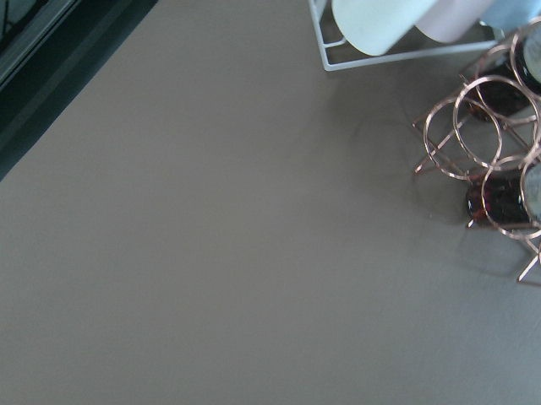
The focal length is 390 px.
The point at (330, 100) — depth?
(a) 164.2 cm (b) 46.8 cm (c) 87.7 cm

(b) 46.8 cm

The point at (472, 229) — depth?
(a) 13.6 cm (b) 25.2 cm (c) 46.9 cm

(c) 46.9 cm

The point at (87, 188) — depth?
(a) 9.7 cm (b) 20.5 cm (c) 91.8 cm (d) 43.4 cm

(d) 43.4 cm

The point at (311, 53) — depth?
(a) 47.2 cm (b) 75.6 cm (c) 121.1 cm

(a) 47.2 cm

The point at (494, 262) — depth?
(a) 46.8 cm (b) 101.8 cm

(a) 46.8 cm

